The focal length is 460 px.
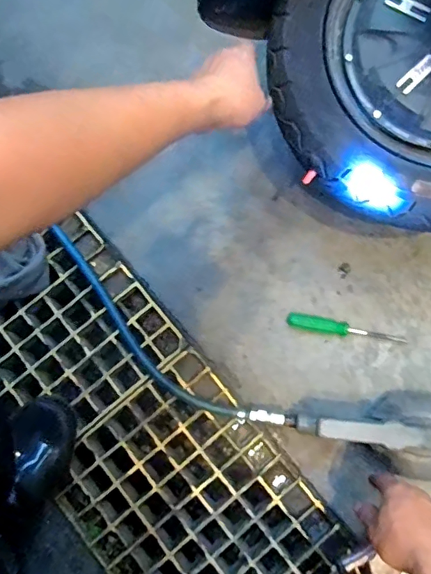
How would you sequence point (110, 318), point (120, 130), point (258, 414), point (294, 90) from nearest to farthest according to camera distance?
point (120, 130)
point (294, 90)
point (258, 414)
point (110, 318)

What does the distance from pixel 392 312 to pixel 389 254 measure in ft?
0.281

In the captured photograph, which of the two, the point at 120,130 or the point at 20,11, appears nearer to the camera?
the point at 120,130

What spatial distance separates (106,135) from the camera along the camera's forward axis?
0.328 metres

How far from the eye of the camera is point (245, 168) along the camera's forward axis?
692mm

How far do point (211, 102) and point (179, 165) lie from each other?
30.6 centimetres

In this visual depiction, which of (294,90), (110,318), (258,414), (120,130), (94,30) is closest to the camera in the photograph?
(120,130)

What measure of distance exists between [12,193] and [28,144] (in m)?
0.031

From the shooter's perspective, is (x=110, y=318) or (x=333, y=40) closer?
(x=333, y=40)

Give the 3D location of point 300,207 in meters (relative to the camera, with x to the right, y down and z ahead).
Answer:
(0.126, -0.118, 0.683)

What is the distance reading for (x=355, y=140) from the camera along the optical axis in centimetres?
48.4

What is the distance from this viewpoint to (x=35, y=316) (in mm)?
693

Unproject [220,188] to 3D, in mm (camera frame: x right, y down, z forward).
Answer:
(7, -148, 690)

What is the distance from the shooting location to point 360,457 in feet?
2.044

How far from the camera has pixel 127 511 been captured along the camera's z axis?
62.2 centimetres

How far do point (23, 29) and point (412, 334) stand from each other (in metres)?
0.767

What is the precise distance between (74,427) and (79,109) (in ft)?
1.504

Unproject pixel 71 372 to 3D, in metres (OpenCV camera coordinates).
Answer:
(-0.203, 0.121, 0.651)

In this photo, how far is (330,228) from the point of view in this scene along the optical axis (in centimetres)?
68.0

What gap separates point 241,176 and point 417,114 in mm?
273

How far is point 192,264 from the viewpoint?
674 millimetres

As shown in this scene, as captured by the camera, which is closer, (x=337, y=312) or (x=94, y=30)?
(x=337, y=312)

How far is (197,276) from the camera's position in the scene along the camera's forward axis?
673 millimetres
